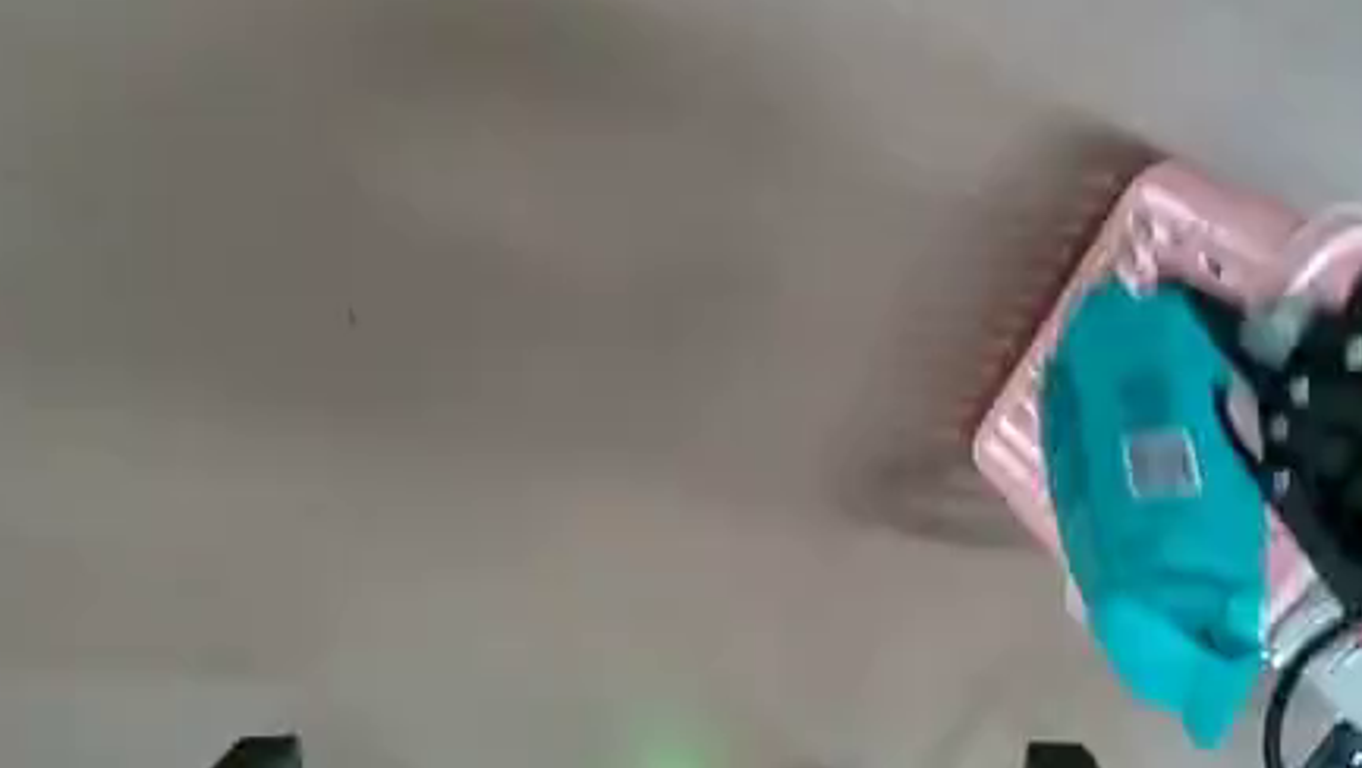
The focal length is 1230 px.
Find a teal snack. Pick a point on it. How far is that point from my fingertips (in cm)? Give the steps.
Where the fingertips would meet: pixel (670, 760), depth ~ 15.6 cm
Teal snack: pixel (1152, 489), depth ~ 40.1 cm
Ahead = object depth - fingertip depth = 40.1 - 15.6 = 24.5 cm
Right of the fingertips ~ 14.6 cm
Down from the fingertips ~ -0.9 cm
Straight-line distance = sqrt(ahead**2 + right**2 + down**2) = sqrt(24.5**2 + 14.6**2 + (-0.9)**2) = 28.5 cm
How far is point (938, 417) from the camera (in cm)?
78.3
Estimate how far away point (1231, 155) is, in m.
0.780
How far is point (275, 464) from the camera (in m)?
0.592
